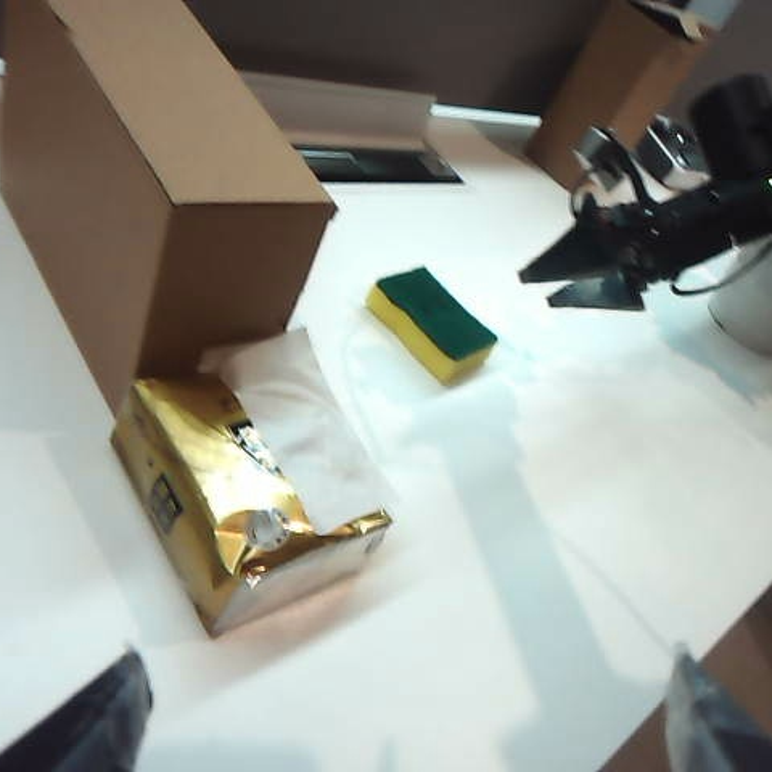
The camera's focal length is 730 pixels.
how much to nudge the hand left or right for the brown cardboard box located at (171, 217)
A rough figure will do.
136 millimetres left
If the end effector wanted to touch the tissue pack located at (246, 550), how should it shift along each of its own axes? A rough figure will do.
107 millimetres left, 168 millimetres down, 213 millimetres forward
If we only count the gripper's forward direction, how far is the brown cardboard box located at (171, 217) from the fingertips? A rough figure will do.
271 millimetres
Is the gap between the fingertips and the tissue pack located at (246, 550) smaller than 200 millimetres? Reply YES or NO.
NO
